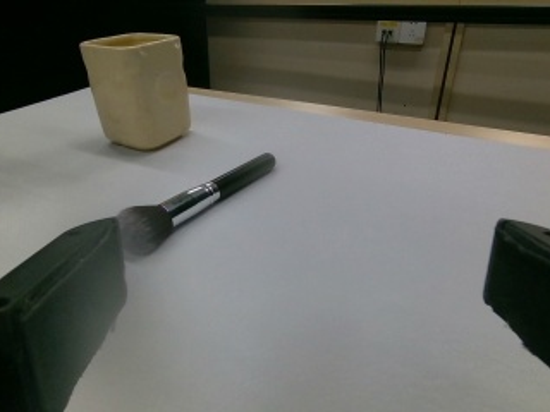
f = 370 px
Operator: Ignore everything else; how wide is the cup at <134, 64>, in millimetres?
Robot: 99 mm
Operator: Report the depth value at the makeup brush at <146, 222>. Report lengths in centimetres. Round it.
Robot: 25 cm
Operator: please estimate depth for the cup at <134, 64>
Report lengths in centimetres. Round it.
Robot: 36 cm
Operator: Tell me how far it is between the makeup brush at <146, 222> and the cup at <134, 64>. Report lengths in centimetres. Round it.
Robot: 18 cm
